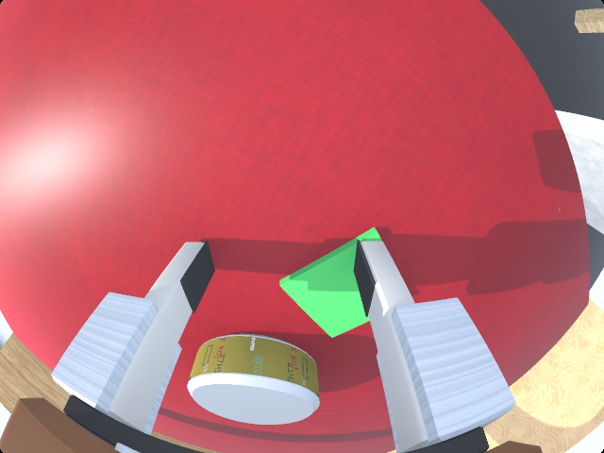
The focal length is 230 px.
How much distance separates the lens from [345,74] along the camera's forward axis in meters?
0.071

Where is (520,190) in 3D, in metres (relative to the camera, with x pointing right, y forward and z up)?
(0.125, 0.091, 0.021)

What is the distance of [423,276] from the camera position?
112 millimetres

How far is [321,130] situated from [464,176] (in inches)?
2.74

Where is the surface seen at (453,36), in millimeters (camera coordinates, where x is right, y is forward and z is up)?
(64, 60, 80)

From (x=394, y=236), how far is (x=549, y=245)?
6.20 inches

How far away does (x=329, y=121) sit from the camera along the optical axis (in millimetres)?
79

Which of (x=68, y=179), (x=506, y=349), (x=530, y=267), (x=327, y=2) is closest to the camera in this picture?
(x=327, y=2)

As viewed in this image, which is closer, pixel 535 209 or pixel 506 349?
pixel 535 209

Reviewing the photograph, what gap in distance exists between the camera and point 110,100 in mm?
68

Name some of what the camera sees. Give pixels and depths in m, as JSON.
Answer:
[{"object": "tile", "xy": [331, 288], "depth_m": 0.107}, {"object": "can", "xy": [255, 379], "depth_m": 0.098}]

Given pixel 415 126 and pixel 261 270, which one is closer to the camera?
pixel 415 126

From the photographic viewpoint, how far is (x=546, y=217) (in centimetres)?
9.9

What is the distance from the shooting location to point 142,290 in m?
0.113

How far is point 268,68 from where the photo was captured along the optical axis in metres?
0.069

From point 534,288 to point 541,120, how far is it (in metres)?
0.150

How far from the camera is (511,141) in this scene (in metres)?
0.079

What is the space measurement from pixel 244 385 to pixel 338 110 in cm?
13.0
